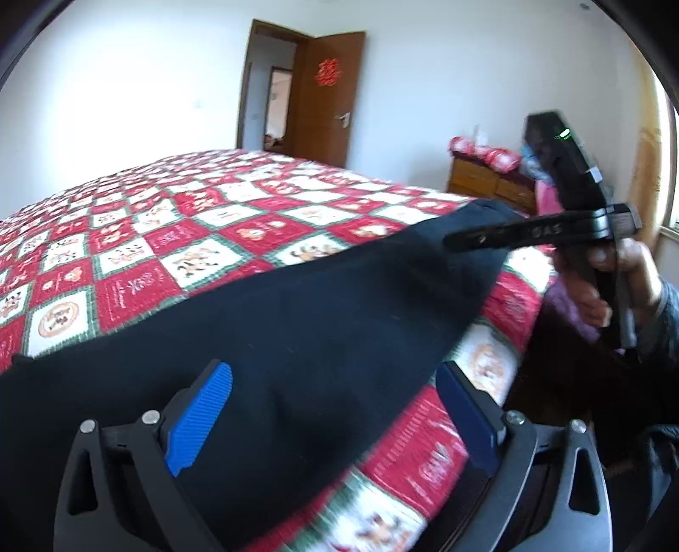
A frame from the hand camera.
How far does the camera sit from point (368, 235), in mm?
322
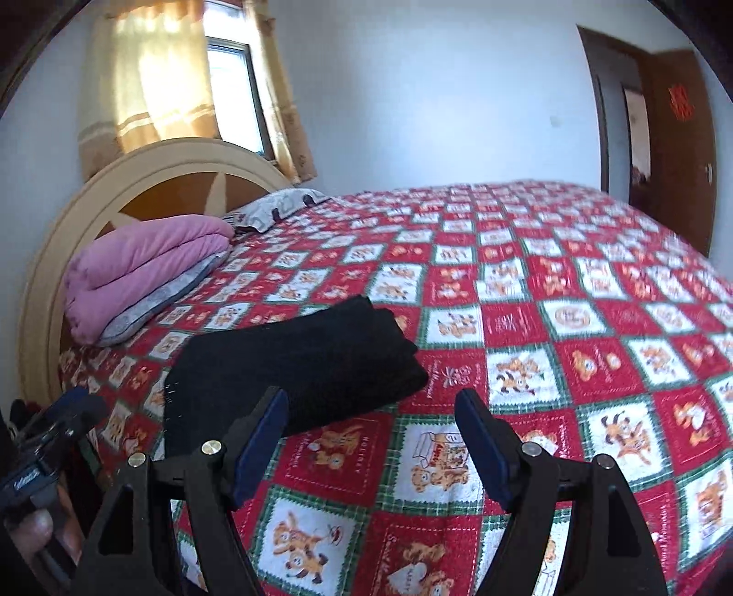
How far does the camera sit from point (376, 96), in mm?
1760
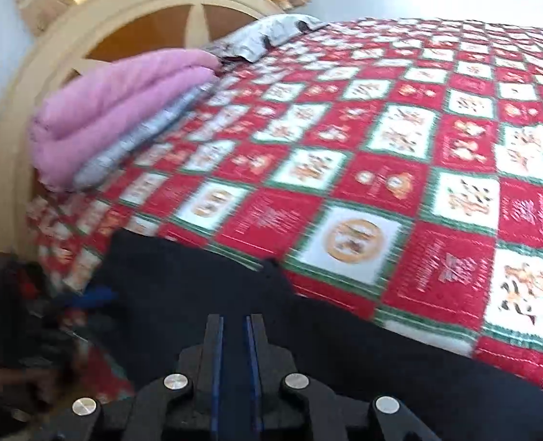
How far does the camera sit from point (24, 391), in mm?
203
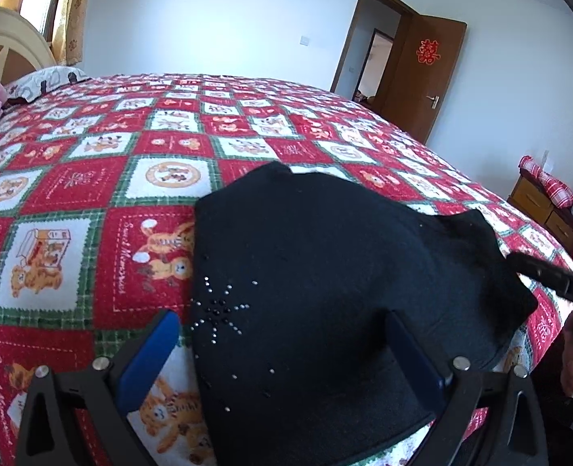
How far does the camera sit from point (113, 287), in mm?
111
